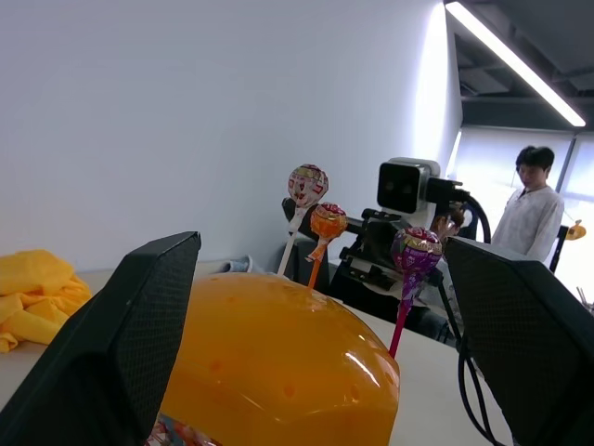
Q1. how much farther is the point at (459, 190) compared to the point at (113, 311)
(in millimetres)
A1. 234 millimetres

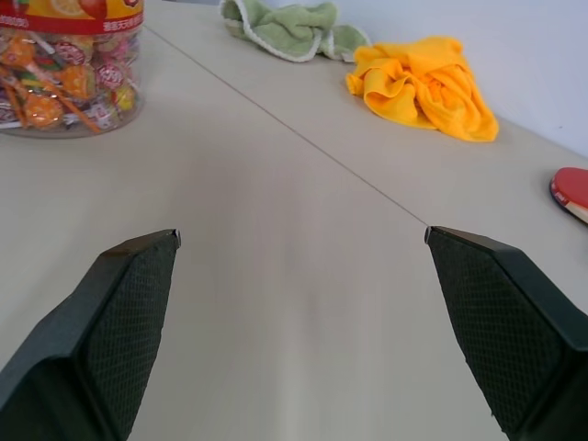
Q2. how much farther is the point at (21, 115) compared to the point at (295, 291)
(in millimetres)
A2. 48 millimetres

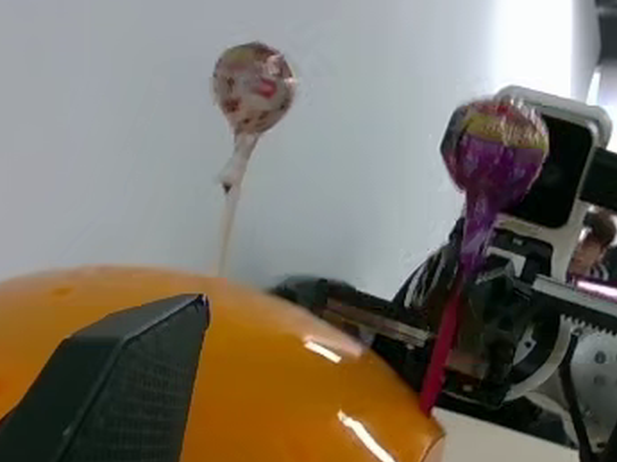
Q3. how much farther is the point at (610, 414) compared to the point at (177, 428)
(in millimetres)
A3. 219 millimetres

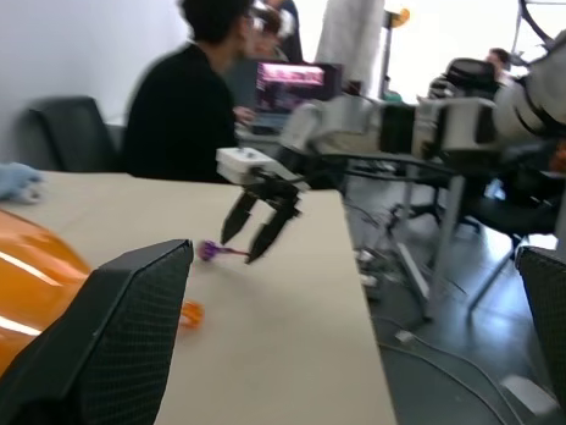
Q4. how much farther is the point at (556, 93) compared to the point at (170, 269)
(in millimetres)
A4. 264 millimetres

